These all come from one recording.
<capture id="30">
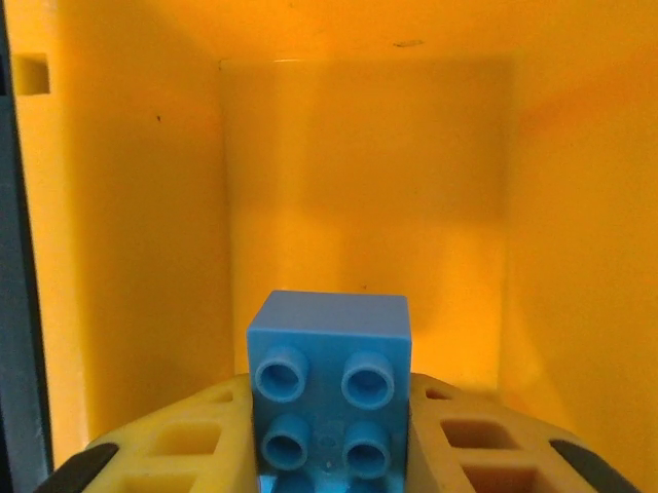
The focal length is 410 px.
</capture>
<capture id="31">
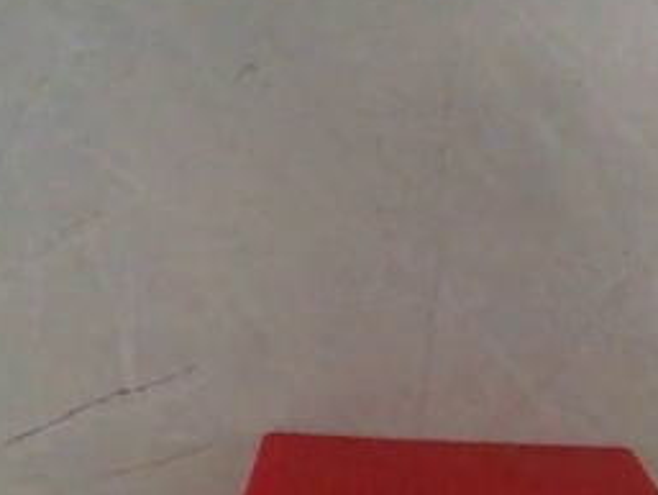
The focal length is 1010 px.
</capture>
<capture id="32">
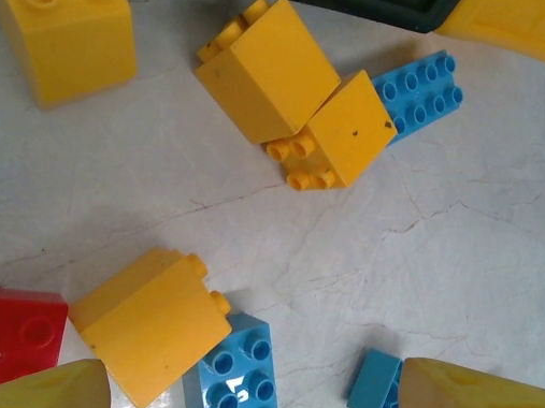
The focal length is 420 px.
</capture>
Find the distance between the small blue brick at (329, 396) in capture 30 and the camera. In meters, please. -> 0.077 meters.
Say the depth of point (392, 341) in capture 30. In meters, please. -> 0.073 meters.
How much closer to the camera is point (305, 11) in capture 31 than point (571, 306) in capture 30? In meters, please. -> 0.028 meters.
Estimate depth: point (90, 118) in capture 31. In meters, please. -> 0.082 meters.
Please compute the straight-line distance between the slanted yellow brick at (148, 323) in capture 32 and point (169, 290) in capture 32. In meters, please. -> 0.012 meters.
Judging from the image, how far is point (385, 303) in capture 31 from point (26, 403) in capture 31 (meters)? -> 0.031 meters.
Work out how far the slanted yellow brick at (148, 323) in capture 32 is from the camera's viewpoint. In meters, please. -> 0.125 meters.
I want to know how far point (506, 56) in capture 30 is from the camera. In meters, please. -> 0.126 meters.
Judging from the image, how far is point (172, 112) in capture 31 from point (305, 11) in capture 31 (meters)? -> 0.013 meters.
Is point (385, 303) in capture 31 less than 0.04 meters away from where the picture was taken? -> No.
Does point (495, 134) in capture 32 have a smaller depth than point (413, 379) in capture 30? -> No.
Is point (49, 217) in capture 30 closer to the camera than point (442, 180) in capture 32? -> Yes.
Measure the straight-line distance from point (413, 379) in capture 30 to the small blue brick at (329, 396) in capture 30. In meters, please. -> 0.020 meters.
